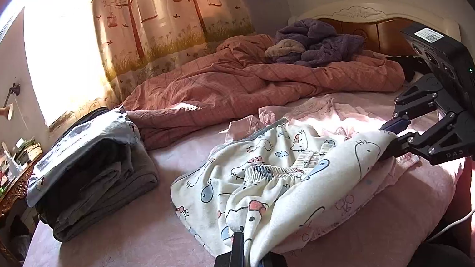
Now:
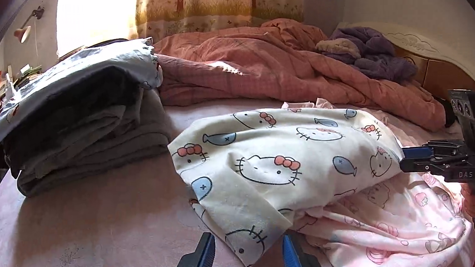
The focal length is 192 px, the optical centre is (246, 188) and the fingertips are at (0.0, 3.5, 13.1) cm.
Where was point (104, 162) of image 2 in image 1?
[117, 202]
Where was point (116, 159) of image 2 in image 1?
[125, 197]
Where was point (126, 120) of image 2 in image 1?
[124, 170]
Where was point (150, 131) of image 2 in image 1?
[142, 174]
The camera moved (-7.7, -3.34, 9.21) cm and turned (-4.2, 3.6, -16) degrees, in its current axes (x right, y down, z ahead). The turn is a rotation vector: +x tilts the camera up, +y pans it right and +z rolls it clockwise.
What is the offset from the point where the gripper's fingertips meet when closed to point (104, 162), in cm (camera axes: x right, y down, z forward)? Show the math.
In image 1: (117, 202)
Lens distortion: noticeable, but triangulation still works here
Without the rotation = (117, 202) rotated by (4.2, -3.6, 16) degrees = (101, 149)
Parallax in y = 149 - 162 = -13 px
Pixels from centre = 149 - 188 = -39 px
Depth = (focal length * move down - pixels from centre * move ahead) / parallax = (192 * (-3.34) - (-39) * 9.21) / (-13) = (-641.28 - (-359.19)) / (-13) = -282.09 / (-13) = 21.7 cm
Right of the camera ~ -20.2 cm
Down from the camera ~ -3.7 cm
From the fingertips = (right, down, depth) - fingertips = (-20.2, -3.7, 21.7) - (0.0, 3.5, 13.1) = (-20.2, -7.2, 8.6) cm
Would closing now pinch that exact spot? no
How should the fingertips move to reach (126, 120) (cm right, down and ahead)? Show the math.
In image 1: (124, 170)
Lens distortion: too large to triangulate
Depth by eye ~ 20.4 cm
Right of the camera ~ -15.7 cm
Down from the camera ~ -8.8 cm
From the fingertips = (right, down, depth) - fingertips = (-15.7, -8.8, 20.4) - (0.0, 3.5, 13.1) = (-15.7, -12.3, 7.3) cm
Would closing now pinch that exact spot? no
